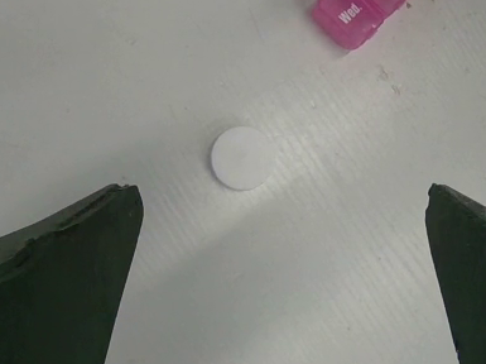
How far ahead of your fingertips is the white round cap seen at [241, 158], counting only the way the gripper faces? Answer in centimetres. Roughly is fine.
Approximately 10 cm.

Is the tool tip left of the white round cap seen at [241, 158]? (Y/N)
N.

